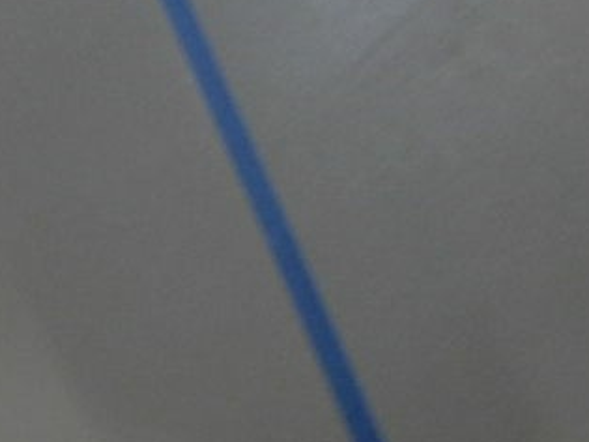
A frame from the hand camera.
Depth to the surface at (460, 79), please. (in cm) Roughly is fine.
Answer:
roughly 31 cm
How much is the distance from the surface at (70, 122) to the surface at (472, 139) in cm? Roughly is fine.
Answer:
roughly 16 cm
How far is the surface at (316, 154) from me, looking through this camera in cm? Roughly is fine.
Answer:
roughly 32 cm
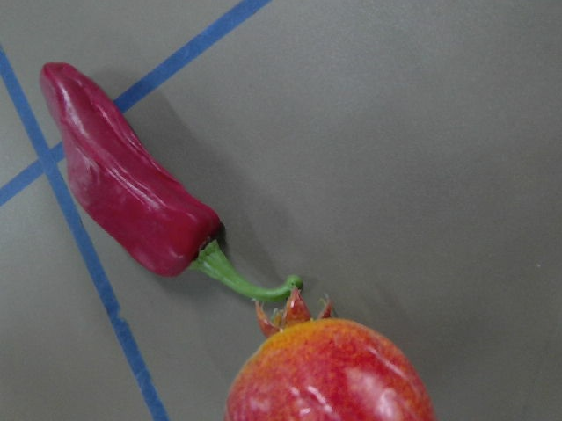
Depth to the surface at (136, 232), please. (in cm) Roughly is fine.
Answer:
roughly 20 cm
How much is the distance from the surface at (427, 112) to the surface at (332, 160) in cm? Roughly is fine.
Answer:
roughly 5 cm
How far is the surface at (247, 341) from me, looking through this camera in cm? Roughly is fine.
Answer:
roughly 21 cm
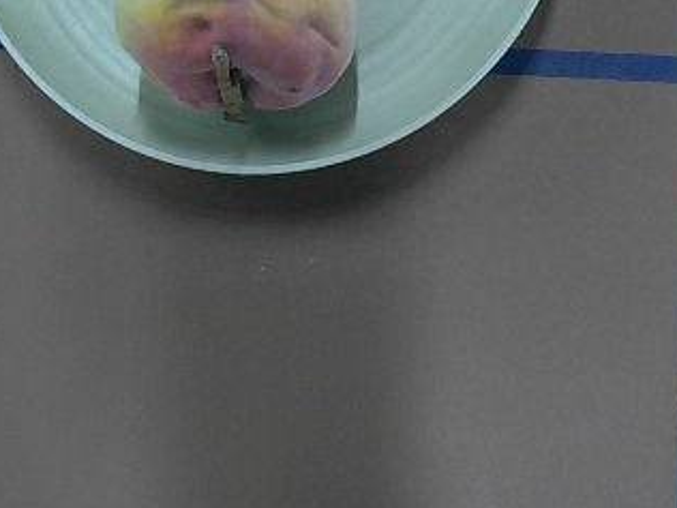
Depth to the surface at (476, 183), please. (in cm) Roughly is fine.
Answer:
roughly 38 cm
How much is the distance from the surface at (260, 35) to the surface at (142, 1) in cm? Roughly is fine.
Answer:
roughly 4 cm
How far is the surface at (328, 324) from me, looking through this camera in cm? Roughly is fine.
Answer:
roughly 38 cm
